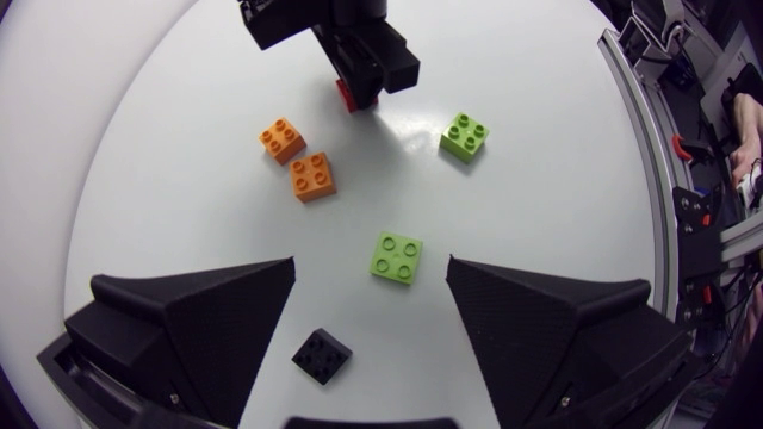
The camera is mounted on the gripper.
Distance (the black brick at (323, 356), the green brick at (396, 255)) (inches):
4
